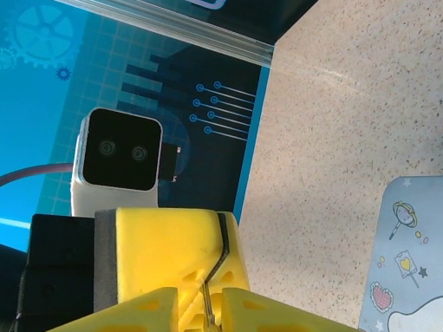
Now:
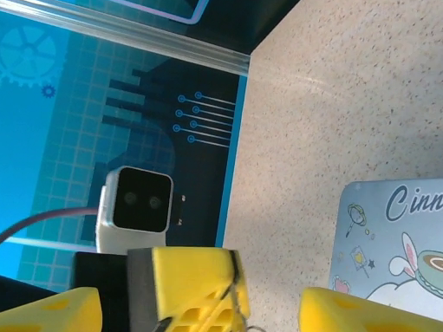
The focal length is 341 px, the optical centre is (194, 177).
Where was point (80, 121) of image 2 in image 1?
[94, 106]
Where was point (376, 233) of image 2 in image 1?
[431, 237]
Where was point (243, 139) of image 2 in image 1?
[262, 132]
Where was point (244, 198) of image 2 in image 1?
[262, 194]
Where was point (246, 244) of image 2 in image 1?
[261, 241]
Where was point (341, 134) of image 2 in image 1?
[376, 128]
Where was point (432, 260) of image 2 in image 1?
out of view
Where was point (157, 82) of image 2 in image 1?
[175, 70]
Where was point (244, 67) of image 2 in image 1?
[266, 57]
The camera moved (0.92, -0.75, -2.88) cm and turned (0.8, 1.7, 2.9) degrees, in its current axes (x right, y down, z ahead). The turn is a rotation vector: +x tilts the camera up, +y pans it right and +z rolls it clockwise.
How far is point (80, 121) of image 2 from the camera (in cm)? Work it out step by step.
In image 1: (94, 106)
Lens distortion: small
With the camera's turn undone = (94, 106) rotated by (-0.8, -1.7, -2.9) degrees = (80, 116)
Disparity in y = 116 - 121 = -5 px, too small to triangulate
Depth by eye ≈ 75.2 cm
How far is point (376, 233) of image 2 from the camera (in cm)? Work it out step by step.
In image 1: (431, 237)
Lens distortion: small
With the camera's turn undone = (431, 237) rotated by (-0.8, -1.7, -2.9) degrees = (420, 229)
Disparity in x = 420 - 376 = 44 px
Pixels from centre = 420 - 194 = 226 px
Depth = (focal length * move right - pixels from centre * move ahead) / disparity = (341 * 0.92 - 226 * (-2.88)) / 44 = (313.72 - (-650.88)) / 44 = 964.6 / 44 = 21.9 cm
